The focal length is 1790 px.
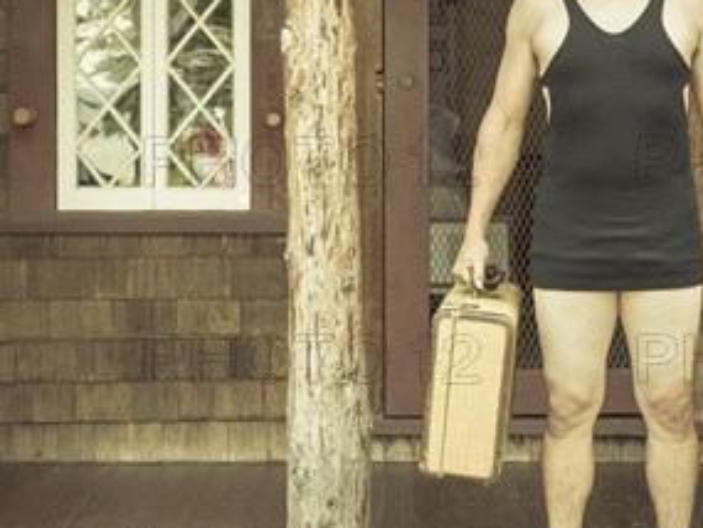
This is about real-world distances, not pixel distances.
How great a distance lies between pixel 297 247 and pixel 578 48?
946mm

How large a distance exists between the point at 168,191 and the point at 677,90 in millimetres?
2427

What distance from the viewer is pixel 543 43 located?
4.22 meters

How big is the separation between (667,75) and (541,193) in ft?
1.36

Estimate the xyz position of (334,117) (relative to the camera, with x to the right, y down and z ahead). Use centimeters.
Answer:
(-4, -38, 460)

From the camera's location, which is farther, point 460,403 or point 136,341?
point 136,341

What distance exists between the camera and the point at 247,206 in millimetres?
6153

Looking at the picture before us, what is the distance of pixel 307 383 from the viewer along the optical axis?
15.3 feet

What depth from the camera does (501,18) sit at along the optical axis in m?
6.00

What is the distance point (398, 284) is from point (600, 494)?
0.98 meters

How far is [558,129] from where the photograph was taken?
4.23 m

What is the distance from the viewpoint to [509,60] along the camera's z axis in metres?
4.30

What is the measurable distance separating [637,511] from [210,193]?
1.83m

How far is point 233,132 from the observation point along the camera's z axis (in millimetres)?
6138

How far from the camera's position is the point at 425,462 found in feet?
13.9

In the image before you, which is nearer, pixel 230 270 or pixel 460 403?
pixel 460 403

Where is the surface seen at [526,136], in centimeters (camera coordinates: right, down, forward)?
(59, -43, 605)

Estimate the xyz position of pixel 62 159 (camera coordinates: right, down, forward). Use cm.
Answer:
(-99, -36, 615)

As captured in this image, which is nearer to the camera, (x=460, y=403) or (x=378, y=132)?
(x=460, y=403)

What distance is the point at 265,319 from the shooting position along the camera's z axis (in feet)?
20.2

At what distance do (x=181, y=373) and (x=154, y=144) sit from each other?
2.61ft
